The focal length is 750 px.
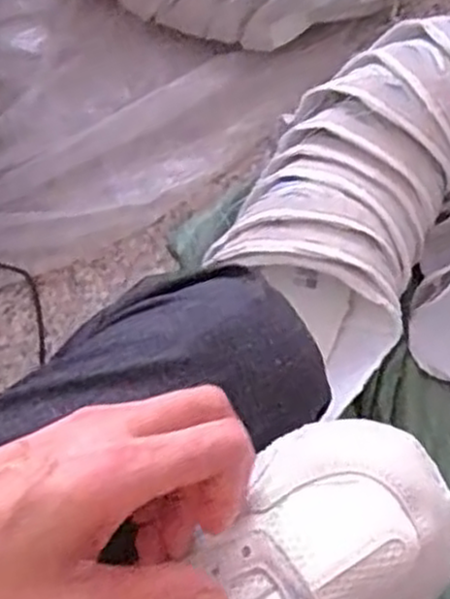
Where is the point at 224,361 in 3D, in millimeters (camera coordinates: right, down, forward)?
(1, 29, 366)

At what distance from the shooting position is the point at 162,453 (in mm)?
281

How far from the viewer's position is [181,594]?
29.2cm

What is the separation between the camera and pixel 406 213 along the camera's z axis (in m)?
0.69

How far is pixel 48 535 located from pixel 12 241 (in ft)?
1.99

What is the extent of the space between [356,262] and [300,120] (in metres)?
0.16

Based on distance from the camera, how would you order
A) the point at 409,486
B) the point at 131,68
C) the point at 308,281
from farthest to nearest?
the point at 131,68, the point at 308,281, the point at 409,486

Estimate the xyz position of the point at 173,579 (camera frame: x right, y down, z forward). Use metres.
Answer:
(-0.018, 0.103, 0.291)

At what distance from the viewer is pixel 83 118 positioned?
33.56 inches

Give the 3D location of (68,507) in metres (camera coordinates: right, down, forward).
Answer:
(-0.052, 0.070, 0.267)

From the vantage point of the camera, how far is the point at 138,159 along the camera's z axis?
0.86m

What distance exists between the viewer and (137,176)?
0.85 metres

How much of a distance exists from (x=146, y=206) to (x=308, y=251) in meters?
0.25

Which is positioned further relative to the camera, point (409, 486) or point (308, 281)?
point (308, 281)

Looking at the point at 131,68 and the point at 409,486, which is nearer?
the point at 409,486

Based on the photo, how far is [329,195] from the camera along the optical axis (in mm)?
674

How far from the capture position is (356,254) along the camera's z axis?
65.6 centimetres

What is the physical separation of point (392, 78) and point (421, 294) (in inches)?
8.14

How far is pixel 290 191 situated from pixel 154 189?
205mm

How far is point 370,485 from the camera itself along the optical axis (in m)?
0.32

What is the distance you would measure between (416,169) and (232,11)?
30.7 centimetres

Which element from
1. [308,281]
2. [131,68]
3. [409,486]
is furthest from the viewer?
[131,68]
